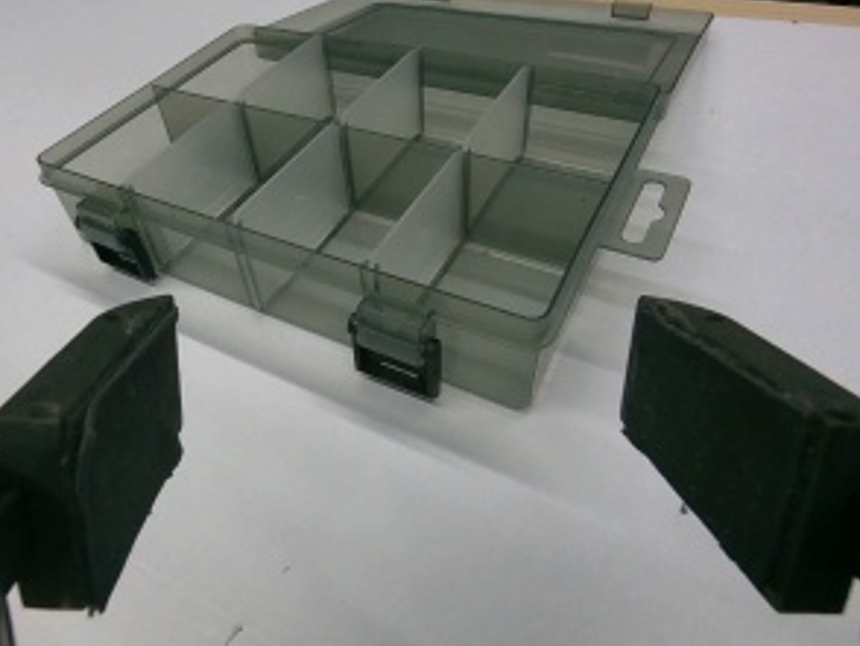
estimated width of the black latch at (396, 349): 1.0 in
